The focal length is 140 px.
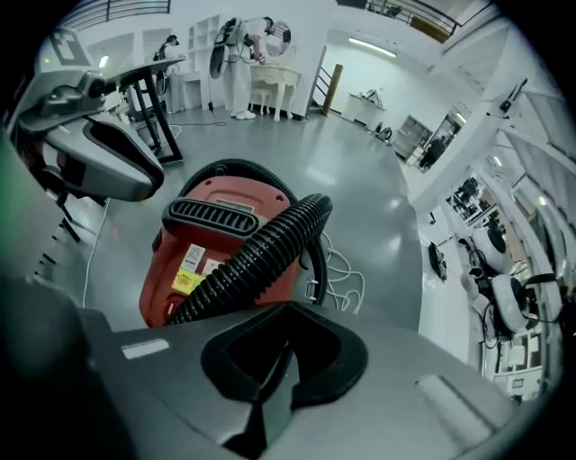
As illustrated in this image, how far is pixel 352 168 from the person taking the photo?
1221 millimetres

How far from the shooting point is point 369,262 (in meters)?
0.67

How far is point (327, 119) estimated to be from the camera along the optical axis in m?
2.42

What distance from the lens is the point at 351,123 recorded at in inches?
112.44

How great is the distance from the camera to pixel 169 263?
130 millimetres

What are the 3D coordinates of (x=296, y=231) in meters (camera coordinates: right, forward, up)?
(0.007, 0.111, 0.002)

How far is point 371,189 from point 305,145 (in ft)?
2.70

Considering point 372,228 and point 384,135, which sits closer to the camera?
point 372,228

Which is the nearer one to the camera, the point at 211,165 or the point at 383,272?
the point at 211,165

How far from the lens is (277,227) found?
108mm

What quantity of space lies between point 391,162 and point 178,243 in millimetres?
2684

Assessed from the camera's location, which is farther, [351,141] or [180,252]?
[351,141]

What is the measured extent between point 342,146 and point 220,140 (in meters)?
1.44

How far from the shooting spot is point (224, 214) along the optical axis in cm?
12.7

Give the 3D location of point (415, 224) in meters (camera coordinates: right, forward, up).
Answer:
(1.150, 0.967, 0.086)

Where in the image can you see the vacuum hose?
(260, 256)

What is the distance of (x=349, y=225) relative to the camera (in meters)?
0.78

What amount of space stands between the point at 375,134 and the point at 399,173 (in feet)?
6.92
